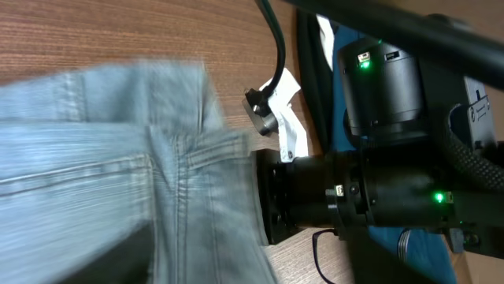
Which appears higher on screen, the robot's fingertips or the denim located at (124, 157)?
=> In the camera image, the denim located at (124, 157) appears higher than the robot's fingertips.
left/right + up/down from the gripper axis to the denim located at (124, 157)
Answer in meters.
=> It's 0.113 m to the left and 0.039 m down.
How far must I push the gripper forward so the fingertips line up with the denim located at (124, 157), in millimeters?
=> Looks like 127 mm.
